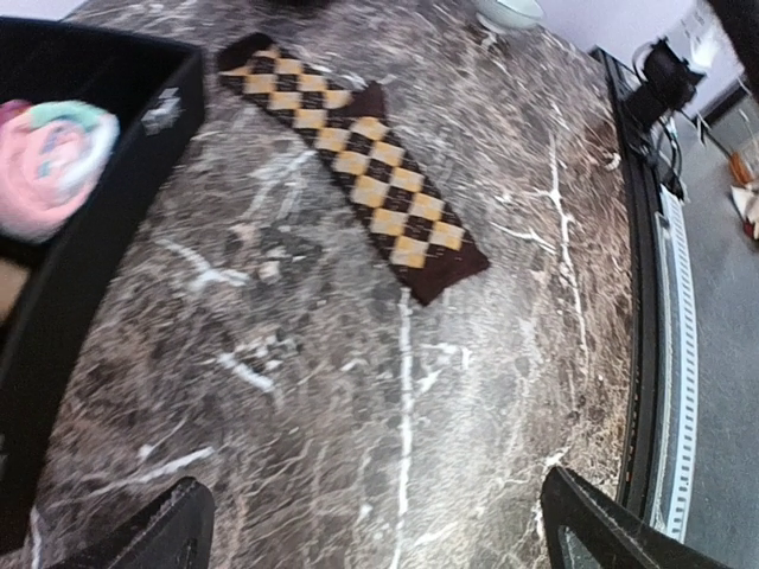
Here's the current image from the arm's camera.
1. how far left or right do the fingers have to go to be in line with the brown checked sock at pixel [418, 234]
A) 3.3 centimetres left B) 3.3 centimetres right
B)
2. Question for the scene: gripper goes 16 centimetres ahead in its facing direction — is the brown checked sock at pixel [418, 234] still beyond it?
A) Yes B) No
A)
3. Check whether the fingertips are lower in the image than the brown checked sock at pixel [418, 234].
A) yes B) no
A)
